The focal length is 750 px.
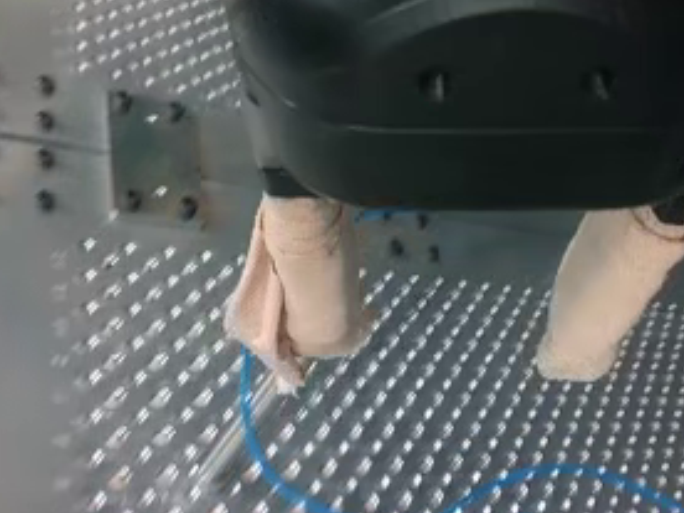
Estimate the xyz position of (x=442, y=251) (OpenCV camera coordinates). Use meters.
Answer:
(0.071, -0.004, 0.530)

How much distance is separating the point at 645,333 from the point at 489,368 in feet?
0.572

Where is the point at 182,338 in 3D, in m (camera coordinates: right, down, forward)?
(-0.082, 0.042, 0.398)

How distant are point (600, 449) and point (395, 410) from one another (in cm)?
15.2

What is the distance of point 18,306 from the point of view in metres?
0.372

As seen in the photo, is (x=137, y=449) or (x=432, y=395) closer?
(x=137, y=449)

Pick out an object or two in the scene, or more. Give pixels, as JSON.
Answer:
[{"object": "blue cable", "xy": [553, 469]}]

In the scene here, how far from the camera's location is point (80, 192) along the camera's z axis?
429 millimetres

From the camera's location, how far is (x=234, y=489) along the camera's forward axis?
1.178ft

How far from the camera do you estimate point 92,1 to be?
533 millimetres

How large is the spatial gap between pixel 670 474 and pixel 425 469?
196 mm

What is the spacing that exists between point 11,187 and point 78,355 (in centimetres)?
10.4

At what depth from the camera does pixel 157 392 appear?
37.4cm

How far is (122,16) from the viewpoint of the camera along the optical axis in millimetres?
536

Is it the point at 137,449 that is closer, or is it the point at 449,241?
the point at 137,449

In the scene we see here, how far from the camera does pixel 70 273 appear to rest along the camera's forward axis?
395 millimetres

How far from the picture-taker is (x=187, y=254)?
1.419ft

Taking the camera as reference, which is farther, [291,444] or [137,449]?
[291,444]
